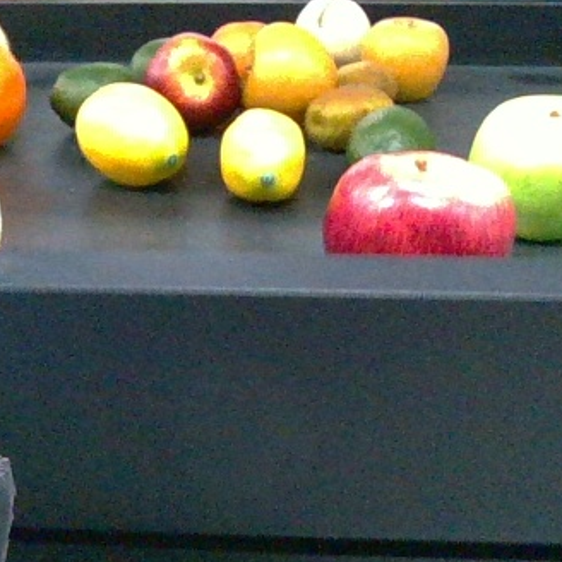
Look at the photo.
<question>Please estimate how far the green apple at (550, 167) lies ahead of the gripper tips along its pointing axis.</question>
<answer>about 26.9 centimetres</answer>
<question>Is the green apple at (550, 167) left or right of the gripper, and by how much?</question>
<answer>15.6 centimetres to the right</answer>
